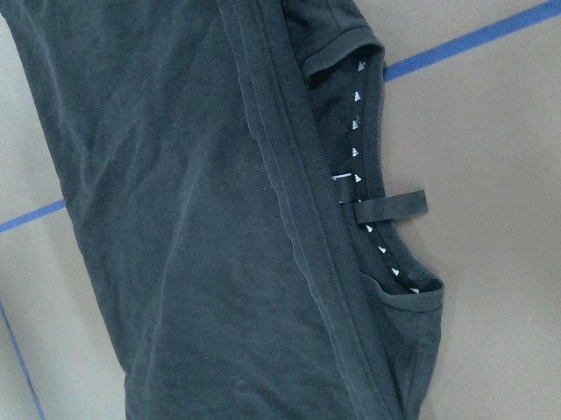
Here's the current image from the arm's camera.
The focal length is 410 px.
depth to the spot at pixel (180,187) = 38 cm
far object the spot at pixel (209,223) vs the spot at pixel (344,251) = the spot at pixel (209,223)
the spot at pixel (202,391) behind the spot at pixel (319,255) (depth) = 9 cm
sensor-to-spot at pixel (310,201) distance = 31 cm
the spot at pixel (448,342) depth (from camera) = 30 cm
